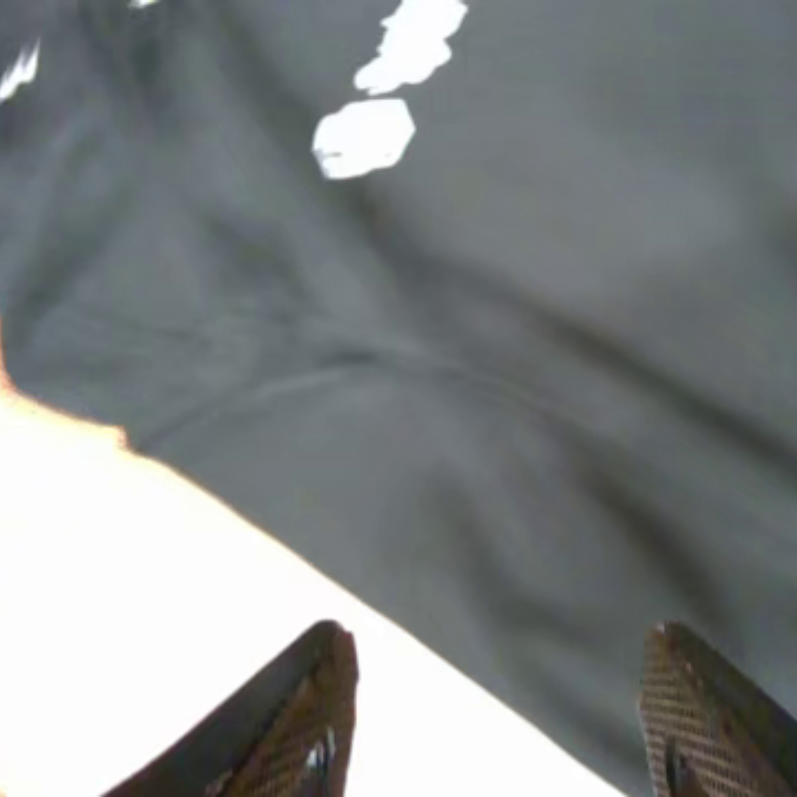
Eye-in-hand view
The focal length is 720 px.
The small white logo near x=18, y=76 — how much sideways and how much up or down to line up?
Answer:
You'd go 203 mm left and 69 mm up.
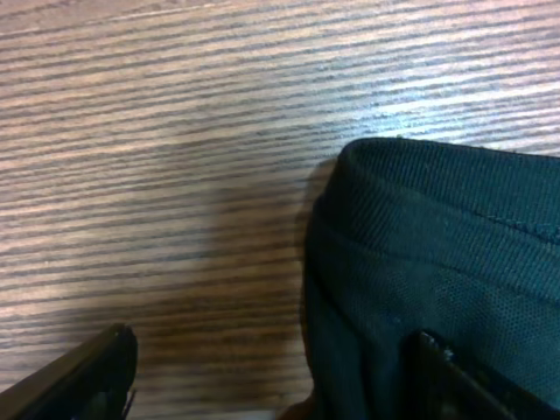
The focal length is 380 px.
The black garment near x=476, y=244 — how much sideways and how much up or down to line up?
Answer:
You'd go 46 mm right and 27 mm up.
